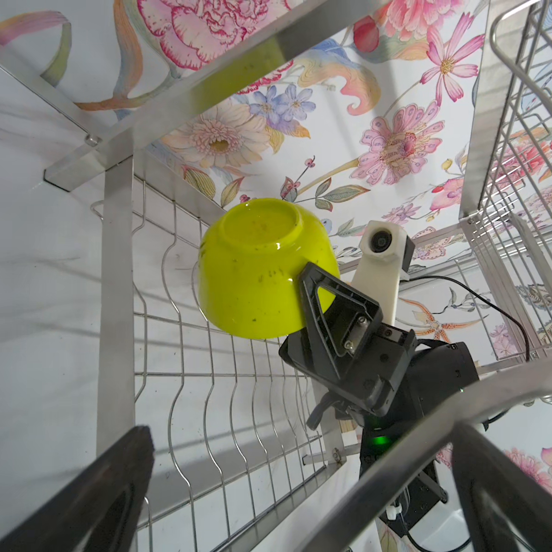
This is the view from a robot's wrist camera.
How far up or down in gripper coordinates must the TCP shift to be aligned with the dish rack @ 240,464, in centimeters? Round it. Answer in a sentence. For the arm to point straight at the dish rack @ 240,464, its up/down shift in the gripper's frame is 24 cm down.
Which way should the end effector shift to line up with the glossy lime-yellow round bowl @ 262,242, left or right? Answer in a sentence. From the hand's current position, the glossy lime-yellow round bowl @ 262,242 is to the left.
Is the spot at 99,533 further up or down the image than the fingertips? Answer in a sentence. In the image, the spot at 99,533 appears further down.
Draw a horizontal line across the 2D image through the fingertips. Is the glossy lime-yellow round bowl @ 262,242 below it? No.
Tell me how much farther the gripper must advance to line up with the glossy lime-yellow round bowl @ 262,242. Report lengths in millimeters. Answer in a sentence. The approach-axis offset between the TCP and the glossy lime-yellow round bowl @ 262,242 is 127 mm.
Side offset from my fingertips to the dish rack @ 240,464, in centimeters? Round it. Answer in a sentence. With respect to the gripper tips, the lateral displacement of the dish rack @ 240,464 is 7 cm left.
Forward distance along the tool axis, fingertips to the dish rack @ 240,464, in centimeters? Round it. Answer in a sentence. In the gripper's forward direction, the gap from the tips to the dish rack @ 240,464 measures 15 cm.
